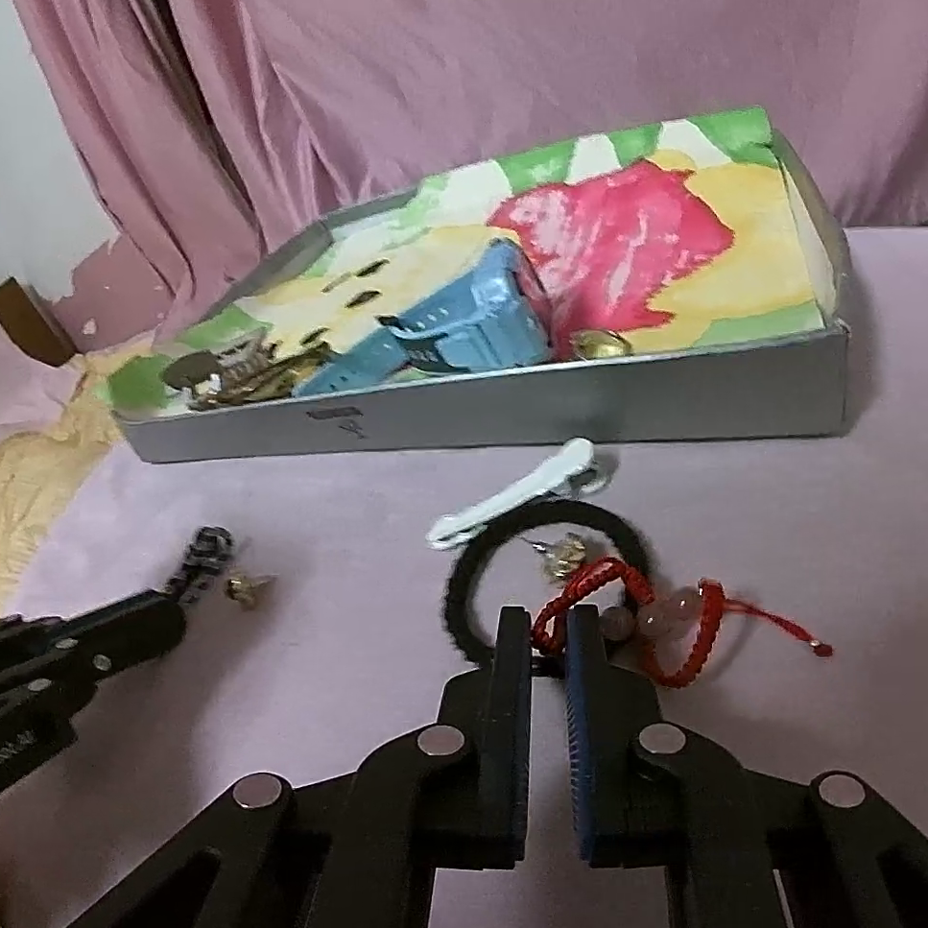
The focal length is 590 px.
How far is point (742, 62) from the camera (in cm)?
71.1
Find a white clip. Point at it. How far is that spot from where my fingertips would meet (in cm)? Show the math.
Where the fingertips would meet: at (541, 635), depth ≈ 12.9 cm
White clip: at (572, 473), depth ≈ 16.6 cm
Ahead = object depth - fingertip depth = 16.6 - 12.9 = 3.7 cm
Right of the fingertips ≈ 0.9 cm
Down from the fingertips ≈ -3.6 cm
Total distance = √(ahead² + right² + down²) = √(3.7² + 0.9² + (-3.6)²) = 5.2 cm
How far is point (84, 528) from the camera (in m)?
0.26
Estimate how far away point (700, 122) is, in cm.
30.4
